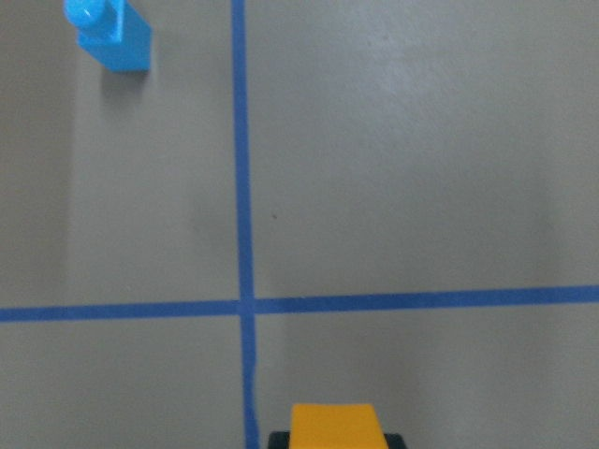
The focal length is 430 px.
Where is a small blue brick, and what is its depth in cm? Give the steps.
Position in the image: (115, 35)
Edge pixels: (78, 36), (151, 36)
Span in pixels = 151 - 78 = 73 px
Real span: about 4.9 cm
Distance = focal length * real span / span in pixels = 430 * 4.9 / 73 = 28.9 cm
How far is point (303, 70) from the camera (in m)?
0.293
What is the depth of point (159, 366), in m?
0.286
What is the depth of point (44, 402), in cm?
29.5
